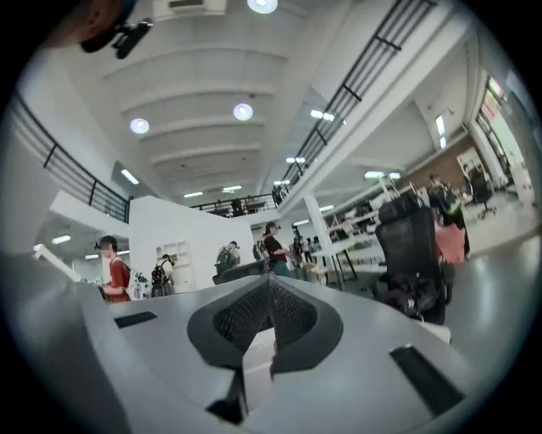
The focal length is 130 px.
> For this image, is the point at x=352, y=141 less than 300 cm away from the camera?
yes
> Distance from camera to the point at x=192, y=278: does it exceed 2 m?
yes
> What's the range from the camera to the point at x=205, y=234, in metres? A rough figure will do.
about 3.26 m
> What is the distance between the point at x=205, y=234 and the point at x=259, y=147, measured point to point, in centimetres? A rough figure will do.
about 470 cm
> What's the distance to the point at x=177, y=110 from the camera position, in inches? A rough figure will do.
about 115 in
